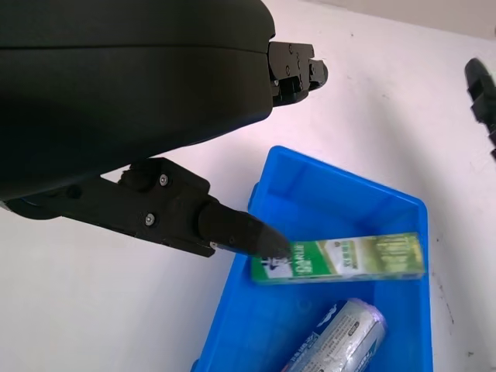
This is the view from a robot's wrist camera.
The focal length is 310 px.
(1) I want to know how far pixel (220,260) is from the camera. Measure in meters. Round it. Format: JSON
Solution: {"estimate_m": 0.27}
